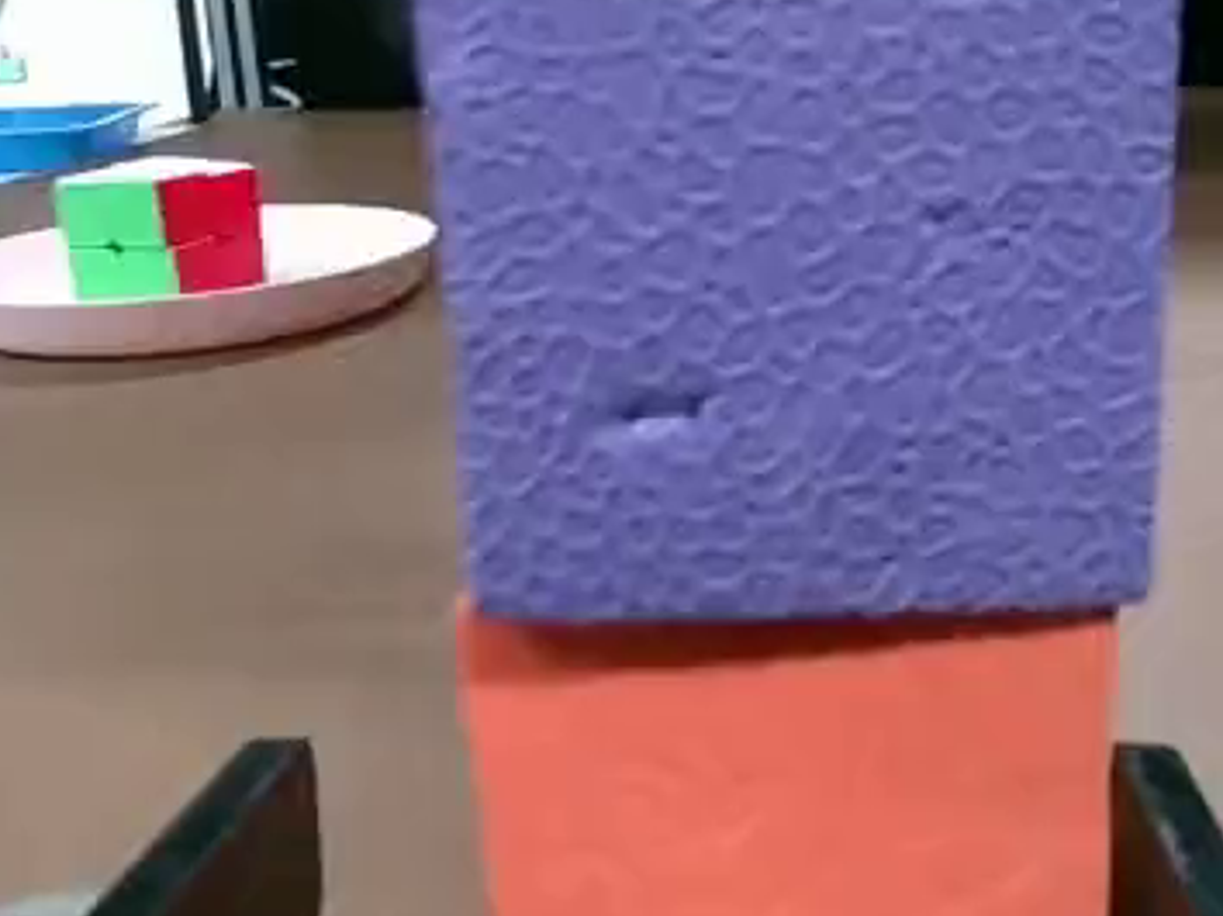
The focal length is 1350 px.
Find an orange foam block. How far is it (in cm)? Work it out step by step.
Position in the image: (789, 865)
Edge pixels: (488, 869), (1107, 869)
Span in pixels = 1107 - 488 = 619 px
Real span: about 5.8 cm
Depth = focal length * real span / span in pixels = 1350 * 5.8 / 619 = 12.6 cm
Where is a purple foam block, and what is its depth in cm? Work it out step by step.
Position in the image: (806, 257)
Edge pixels: (444, 265), (1163, 246)
Span in pixels = sqrt((1163 - 444)^2 + (265 - 246)^2) = 719 px
Real span: about 5.9 cm
Depth = focal length * real span / span in pixels = 1350 * 5.9 / 719 = 11.1 cm
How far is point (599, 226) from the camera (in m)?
0.108
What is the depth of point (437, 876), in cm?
18.0
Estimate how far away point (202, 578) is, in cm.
27.4
